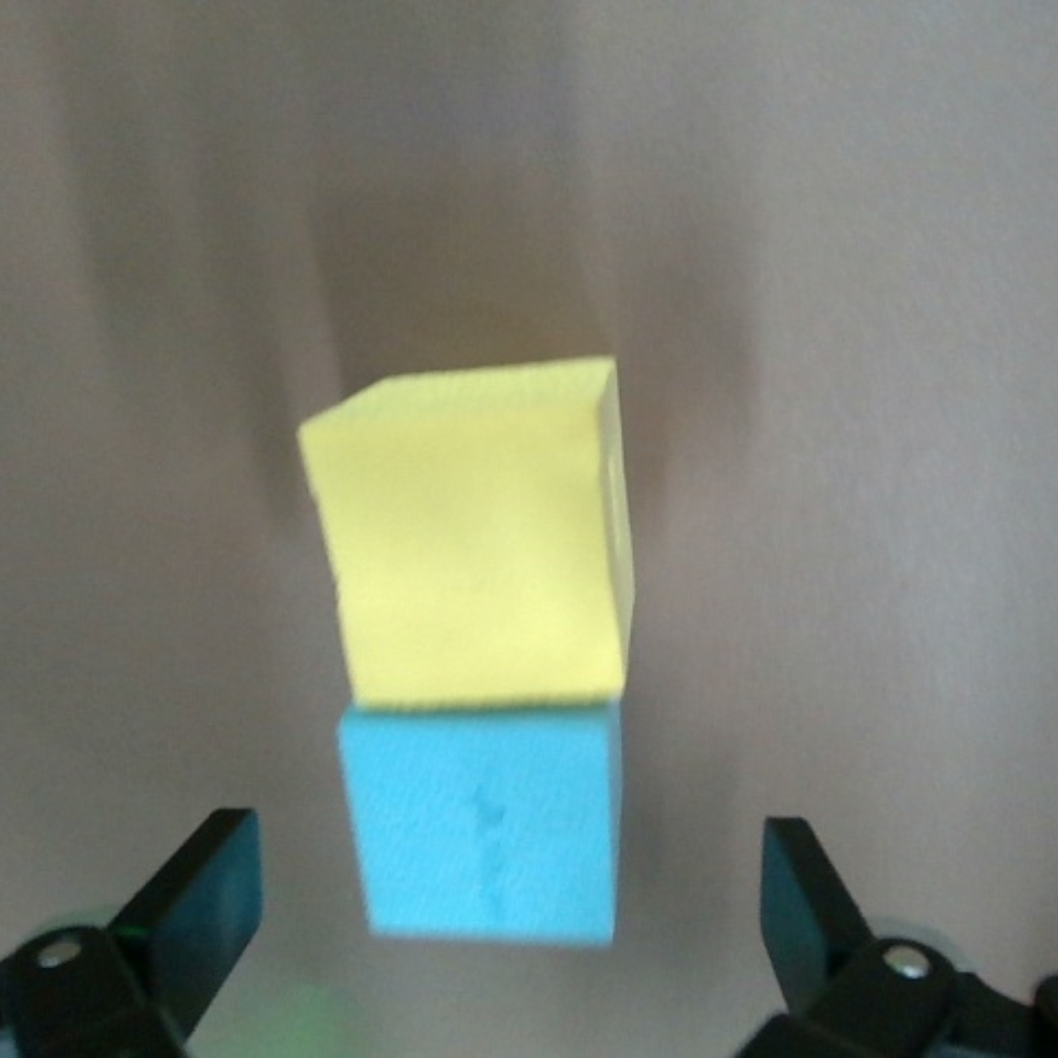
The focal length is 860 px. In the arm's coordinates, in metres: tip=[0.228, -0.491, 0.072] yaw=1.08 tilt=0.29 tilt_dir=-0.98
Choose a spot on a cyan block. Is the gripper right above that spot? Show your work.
Cyan block: pixel (483, 818)
Going straight down, the gripper lands at: (530, 800)
Gap right in the image ≈ -0.011 m
Gap up in the image ≈ -0.006 m
Image right, in the arm's axes = (cos(yaw), sin(yaw)) = (cos(1.08), sin(1.08)) = (0.471, 0.882)
Image up, in the arm's axes = (-sin(yaw), cos(yaw)) = (-0.882, 0.471)
Move = gap right × image right + gap up × image up = -0.011 × (0.471, 0.882) + (-0.006) × (-0.882, 0.471) = (0.000, -0.013) m
Goal = tip + move = (0.228, -0.491) + (0.000, -0.013) = (0.228, -0.504) m
Distance to move = √(0.000² + (-0.013)²) = 0.013 m
Lined up (within 0.02 m)? 0.013 < 0.02, so yes
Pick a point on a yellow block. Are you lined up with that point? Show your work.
Yellow block: pixel (479, 532)
Going straight down, the gripper lands at: (530, 800)
Gap right in the image ≈ -0.007 m
Gap up in the image ≈ 0.060 m
Image right, in the arm's axes = (cos(yaw), sin(yaw)) = (cos(1.08), sin(1.08)) = (0.471, 0.882)
Image up, in the arm's axes = (-sin(yaw), cos(yaw)) = (-0.882, 0.471)
Move = gap right × image right + gap up × image up = -0.007 × (0.471, 0.882) + 0.060 × (-0.882, 0.471) = (-0.056, 0.022) m
Goal = tip + move = (0.228, -0.491) + (-0.056, 0.022) = (0.172, -0.469) m
Distance to move = √((-0.056)² + 0.022²) = 0.060 m
Lined up (within 0.02 m)? 0.060 ≥ 0.02, so no
